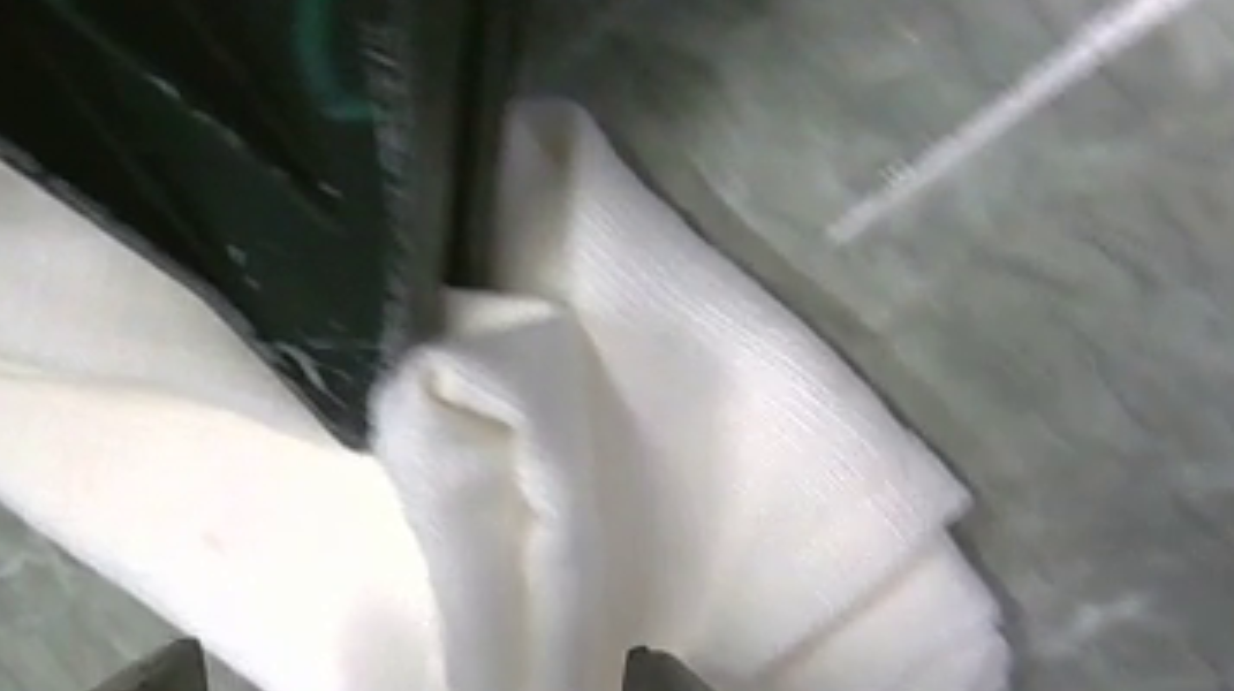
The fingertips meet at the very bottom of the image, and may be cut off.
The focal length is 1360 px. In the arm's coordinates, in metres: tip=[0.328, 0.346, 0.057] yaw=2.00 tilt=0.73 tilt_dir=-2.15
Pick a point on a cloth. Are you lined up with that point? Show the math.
Cloth: pixel (710, 437)
Going straight down, the gripper lands at: (473, 631)
Error right in the picture ≈ 0.024 m
Error up in the picture ≈ 0.023 m
Picture right, in the arm's axes = (cos(yaw), sin(yaw)) = (cos(2.00), sin(2.00)) = (-0.416, 0.909)
Picture up, in the arm's axes = (-sin(yaw), cos(yaw)) = (-0.909, -0.416)
Move = error right × picture right + error up × picture up = 0.024 × (-0.416, 0.909) + 0.023 × (-0.909, -0.416) = (-0.031, 0.012) m
Goal = tip + move = (0.328, 0.346) + (-0.031, 0.012) = (0.297, 0.358) m
Distance to move = √((-0.031)² + 0.012²) = 0.033 m
Lined up (within 0.02 m)? 0.033 ≥ 0.02, so no
